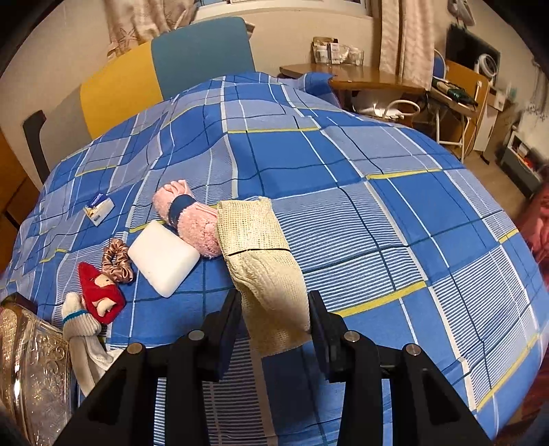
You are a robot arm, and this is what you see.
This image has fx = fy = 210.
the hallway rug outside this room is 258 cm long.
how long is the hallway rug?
258 cm
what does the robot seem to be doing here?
picking up or moving a cloth
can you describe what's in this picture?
a dark gripper is over a bed with a blue checked cover, with a cream-coloured cloth, a pink soft toy and a few other small things on it, and a wooden table and chair in the background.
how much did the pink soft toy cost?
i can't tell its price from a photo.
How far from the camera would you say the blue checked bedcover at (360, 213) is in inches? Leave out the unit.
9
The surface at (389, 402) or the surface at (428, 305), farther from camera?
surface at (428, 305)
